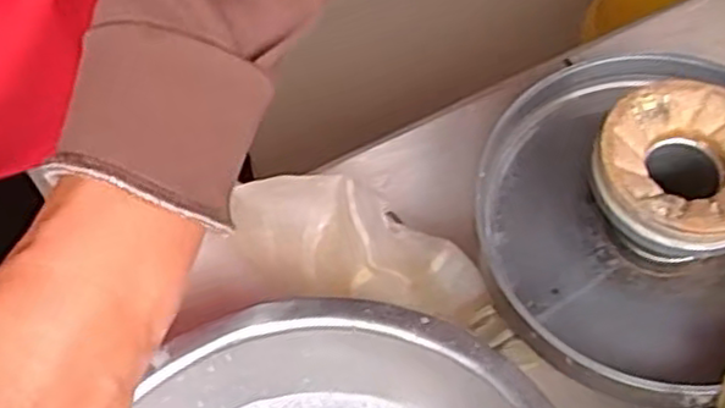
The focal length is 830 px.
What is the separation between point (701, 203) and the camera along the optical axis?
1.477 ft

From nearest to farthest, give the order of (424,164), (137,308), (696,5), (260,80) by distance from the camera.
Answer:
(137,308), (260,80), (424,164), (696,5)

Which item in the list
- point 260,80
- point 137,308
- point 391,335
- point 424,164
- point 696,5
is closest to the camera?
point 137,308

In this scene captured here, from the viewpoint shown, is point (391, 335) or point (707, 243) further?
point (391, 335)

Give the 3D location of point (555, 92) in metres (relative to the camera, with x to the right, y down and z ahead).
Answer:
(0.135, -0.078, 0.568)

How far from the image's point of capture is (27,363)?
0.848 feet

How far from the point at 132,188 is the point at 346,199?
0.945 feet

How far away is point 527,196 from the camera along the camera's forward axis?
22.06 inches

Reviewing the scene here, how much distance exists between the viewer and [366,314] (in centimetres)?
49.0

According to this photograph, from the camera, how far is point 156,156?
10.96 inches

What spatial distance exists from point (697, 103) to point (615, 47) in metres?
0.36

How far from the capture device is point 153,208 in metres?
0.28

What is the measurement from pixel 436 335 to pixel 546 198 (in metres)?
0.14

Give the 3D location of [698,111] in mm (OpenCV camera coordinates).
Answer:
(203, -56, 483)

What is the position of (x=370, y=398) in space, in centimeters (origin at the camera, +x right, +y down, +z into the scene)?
(0.6, 12.3, 52.4)

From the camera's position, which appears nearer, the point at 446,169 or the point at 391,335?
the point at 391,335

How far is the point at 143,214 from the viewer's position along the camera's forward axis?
0.28 metres

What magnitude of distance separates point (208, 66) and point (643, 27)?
627 mm

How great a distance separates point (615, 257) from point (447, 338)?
131 mm

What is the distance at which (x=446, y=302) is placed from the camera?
545 millimetres

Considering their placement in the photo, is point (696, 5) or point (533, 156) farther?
point (696, 5)

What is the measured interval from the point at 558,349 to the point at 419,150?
0.23m

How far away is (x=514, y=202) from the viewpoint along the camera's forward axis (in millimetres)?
558
